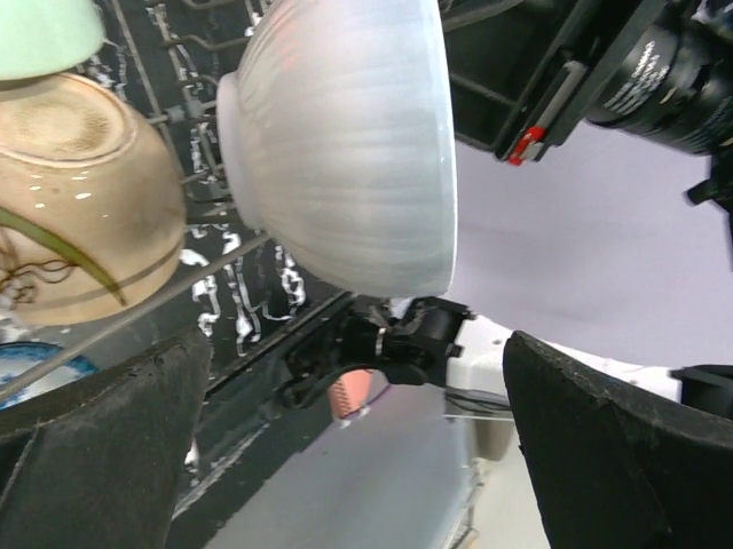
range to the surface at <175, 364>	12 cm
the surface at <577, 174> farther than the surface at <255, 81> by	51 cm
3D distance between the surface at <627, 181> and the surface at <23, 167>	64 cm
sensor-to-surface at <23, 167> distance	17 cm
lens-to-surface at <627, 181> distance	62 cm
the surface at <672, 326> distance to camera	67 cm
